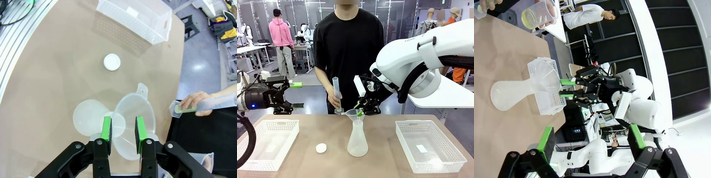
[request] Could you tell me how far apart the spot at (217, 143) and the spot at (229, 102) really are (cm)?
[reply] 20.7
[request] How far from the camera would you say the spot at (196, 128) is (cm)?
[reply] 46.2
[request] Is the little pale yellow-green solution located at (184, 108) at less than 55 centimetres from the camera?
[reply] yep
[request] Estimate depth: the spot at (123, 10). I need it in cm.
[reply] 38.4
